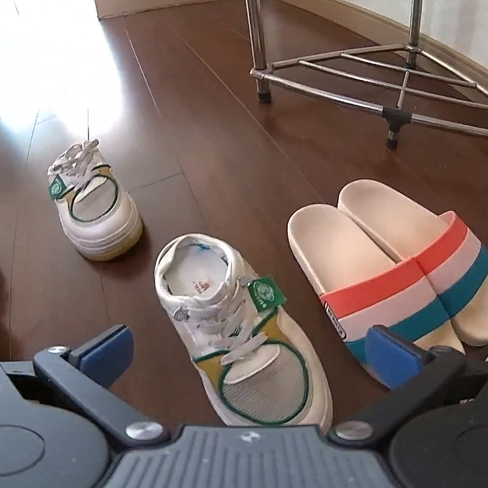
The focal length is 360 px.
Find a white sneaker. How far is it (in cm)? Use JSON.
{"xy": [260, 370], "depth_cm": 25.9}
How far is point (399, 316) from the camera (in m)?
0.297
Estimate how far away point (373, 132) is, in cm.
52.5
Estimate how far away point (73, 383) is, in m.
0.071
